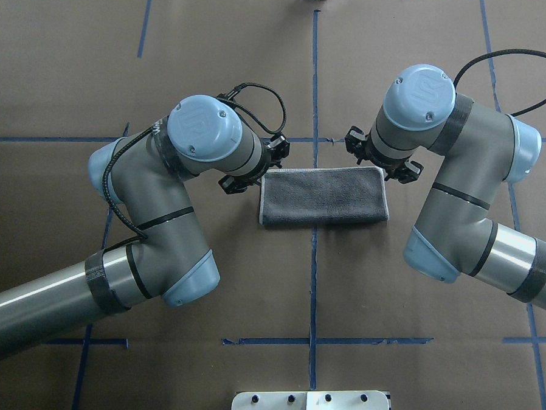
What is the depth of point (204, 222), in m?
0.830
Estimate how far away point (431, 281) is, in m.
0.794
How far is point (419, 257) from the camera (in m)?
0.522
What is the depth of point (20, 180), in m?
0.858
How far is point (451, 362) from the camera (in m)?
0.746
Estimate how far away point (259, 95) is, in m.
0.932
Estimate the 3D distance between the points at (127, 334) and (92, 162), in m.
0.383
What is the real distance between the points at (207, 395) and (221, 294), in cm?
17.0
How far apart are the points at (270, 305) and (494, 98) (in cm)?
64.8
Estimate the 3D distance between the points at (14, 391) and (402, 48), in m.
1.002
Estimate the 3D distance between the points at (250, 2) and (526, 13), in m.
0.666
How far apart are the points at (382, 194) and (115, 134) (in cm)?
57.3
